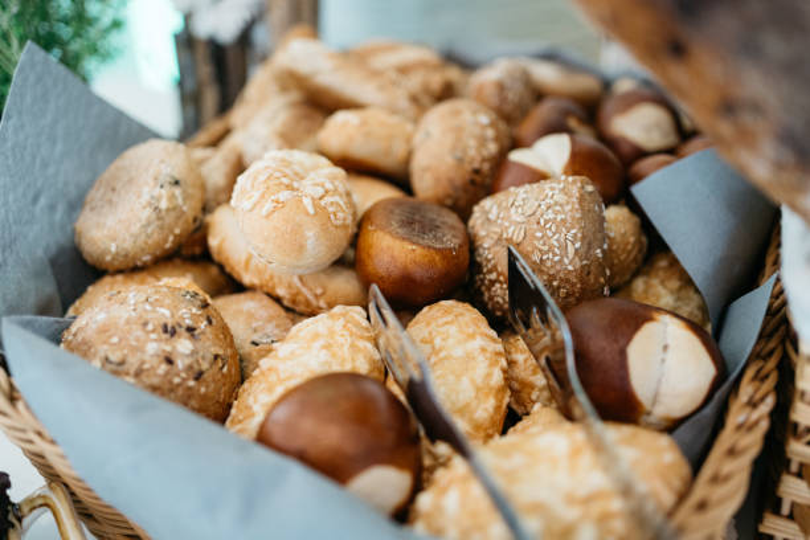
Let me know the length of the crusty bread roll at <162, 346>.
About 7.3 cm
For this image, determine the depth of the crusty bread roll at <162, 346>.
About 31.8 cm
